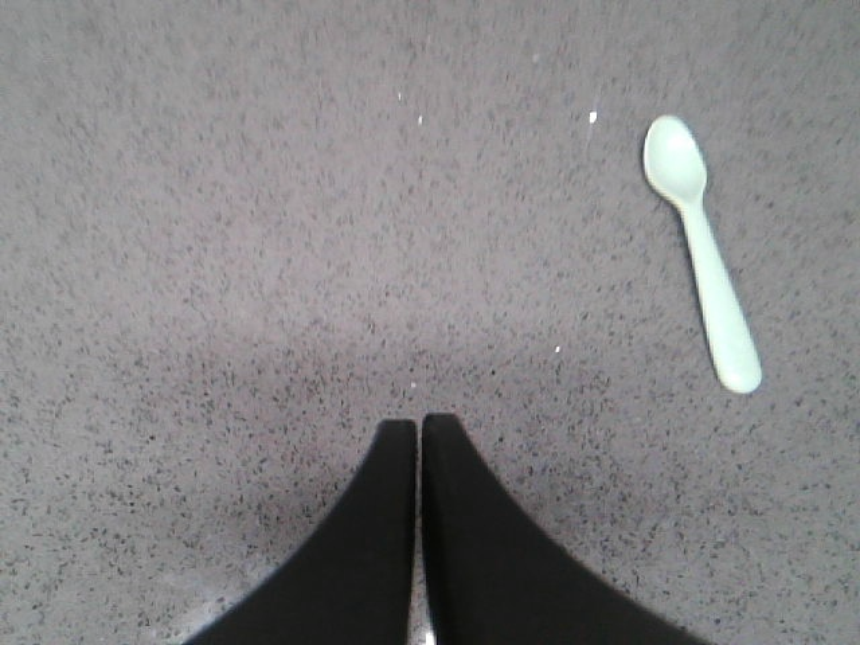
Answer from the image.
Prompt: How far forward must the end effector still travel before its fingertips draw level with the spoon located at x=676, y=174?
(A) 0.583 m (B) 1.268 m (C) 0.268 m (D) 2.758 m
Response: (C) 0.268 m

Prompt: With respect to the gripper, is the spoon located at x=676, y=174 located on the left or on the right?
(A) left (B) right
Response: (B) right

